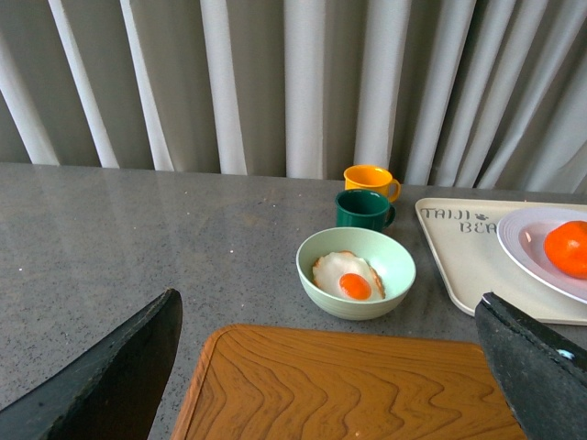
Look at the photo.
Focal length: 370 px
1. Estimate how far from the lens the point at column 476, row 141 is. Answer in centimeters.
64 centimeters
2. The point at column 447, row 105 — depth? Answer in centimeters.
61 centimeters
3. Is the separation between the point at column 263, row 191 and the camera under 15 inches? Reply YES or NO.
NO
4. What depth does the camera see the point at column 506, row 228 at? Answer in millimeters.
523 millimeters
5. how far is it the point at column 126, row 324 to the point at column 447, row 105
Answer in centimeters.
64 centimeters
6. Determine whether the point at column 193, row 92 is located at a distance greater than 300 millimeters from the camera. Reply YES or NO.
YES
